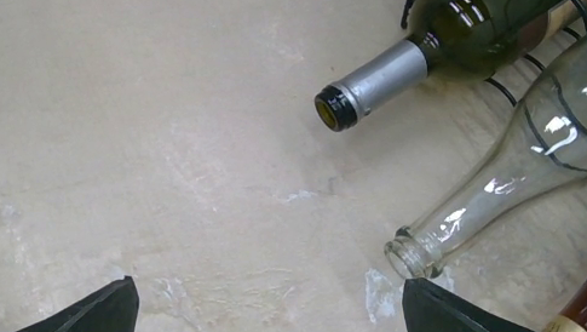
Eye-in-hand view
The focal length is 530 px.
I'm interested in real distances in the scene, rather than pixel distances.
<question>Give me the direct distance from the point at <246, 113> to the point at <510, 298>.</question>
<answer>around 8.4 inches</answer>
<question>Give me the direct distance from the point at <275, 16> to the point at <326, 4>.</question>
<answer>around 1.6 inches</answer>
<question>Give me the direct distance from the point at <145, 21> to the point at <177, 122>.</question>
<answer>around 3.6 inches</answer>
